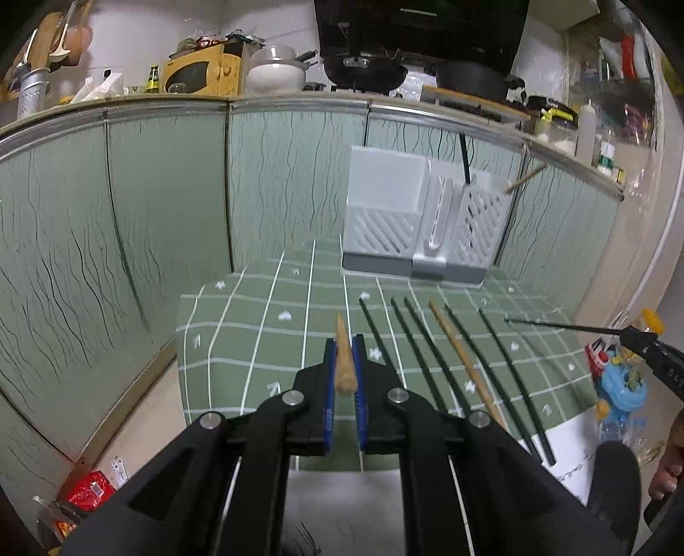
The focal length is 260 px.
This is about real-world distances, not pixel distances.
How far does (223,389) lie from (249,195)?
73.2cm

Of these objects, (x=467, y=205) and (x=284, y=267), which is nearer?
(x=467, y=205)

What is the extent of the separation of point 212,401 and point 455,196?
378 millimetres

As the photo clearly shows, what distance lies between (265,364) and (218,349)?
0.054 metres

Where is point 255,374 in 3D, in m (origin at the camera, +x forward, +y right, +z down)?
(0.225, -0.080, 0.084)

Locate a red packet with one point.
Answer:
(90, 492)

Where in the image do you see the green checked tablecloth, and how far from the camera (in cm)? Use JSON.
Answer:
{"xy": [257, 342], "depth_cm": 25.8}

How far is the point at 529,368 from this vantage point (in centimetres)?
25.4

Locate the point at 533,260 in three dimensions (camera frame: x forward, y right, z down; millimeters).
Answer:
(659, 598, -72)

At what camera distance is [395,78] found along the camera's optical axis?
0.735 metres

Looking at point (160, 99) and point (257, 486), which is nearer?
point (257, 486)

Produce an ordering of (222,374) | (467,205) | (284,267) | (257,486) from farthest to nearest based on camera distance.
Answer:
(284,267) → (467,205) → (222,374) → (257,486)

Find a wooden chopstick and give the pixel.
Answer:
(344, 368)

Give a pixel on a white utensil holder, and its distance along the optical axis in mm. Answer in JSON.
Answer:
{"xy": [411, 223], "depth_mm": 345}

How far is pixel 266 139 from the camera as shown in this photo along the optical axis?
2.260 feet

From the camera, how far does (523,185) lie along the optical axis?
0.566 m

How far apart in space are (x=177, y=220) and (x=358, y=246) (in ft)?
1.834

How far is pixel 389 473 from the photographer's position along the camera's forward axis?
15.9cm

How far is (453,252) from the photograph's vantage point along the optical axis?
1.197 feet

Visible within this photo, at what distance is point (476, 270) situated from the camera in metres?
0.381

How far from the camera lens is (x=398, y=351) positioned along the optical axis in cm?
27.0
